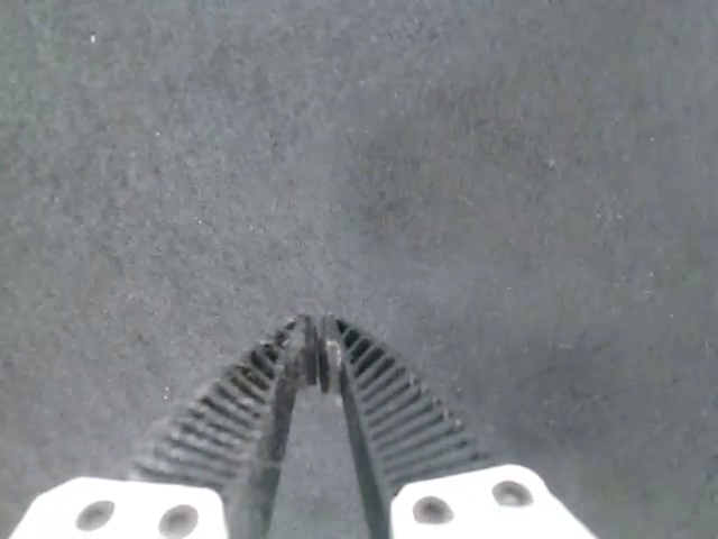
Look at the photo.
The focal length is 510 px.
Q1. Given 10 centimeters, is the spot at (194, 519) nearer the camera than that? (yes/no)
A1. Yes

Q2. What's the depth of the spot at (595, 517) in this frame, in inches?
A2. 6.8 inches

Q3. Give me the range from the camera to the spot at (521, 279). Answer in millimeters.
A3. 160 millimeters

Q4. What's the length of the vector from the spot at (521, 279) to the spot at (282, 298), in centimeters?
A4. 7.5 centimeters

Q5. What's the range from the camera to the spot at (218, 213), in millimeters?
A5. 155 millimeters

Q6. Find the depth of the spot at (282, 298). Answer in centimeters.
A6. 16.0 centimeters

